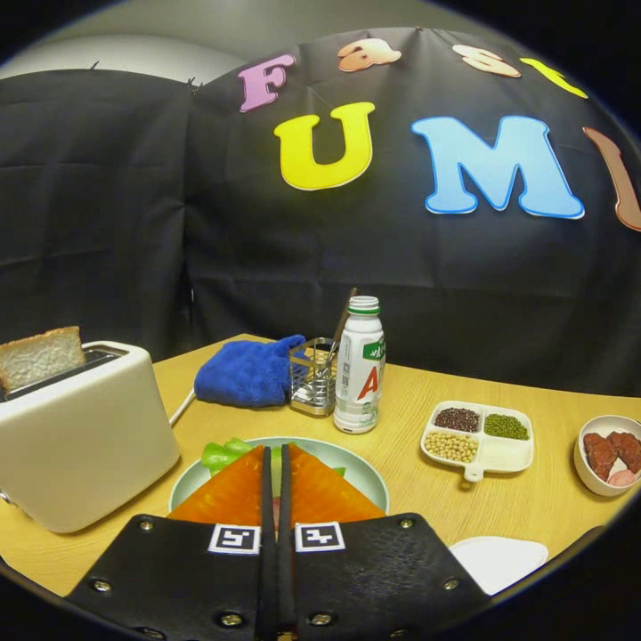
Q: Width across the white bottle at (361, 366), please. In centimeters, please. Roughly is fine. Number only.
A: 6
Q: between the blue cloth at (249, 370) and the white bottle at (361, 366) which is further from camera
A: blue cloth
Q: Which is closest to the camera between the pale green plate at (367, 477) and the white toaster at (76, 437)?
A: white toaster
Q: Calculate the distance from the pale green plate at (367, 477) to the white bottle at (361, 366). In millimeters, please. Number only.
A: 151
